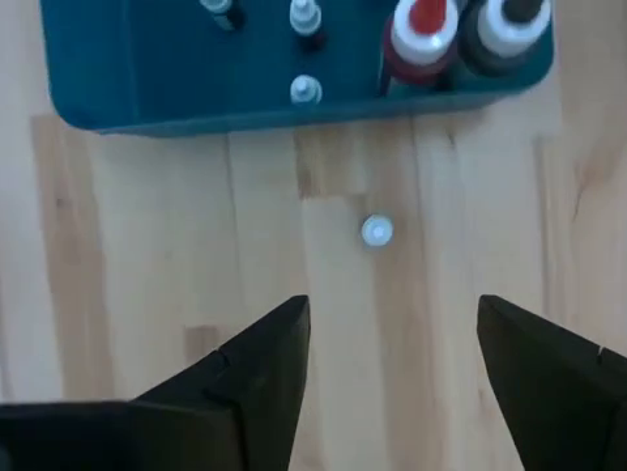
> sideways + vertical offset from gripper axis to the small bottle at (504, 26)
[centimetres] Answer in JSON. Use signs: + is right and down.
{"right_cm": 5.3, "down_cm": -7.6}
